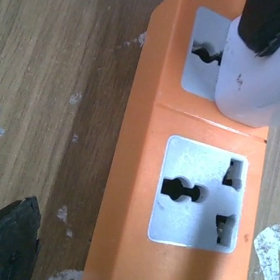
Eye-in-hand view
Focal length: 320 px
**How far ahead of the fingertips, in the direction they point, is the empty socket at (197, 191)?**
0.6 inches

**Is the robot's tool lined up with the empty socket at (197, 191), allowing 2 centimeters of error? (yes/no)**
yes

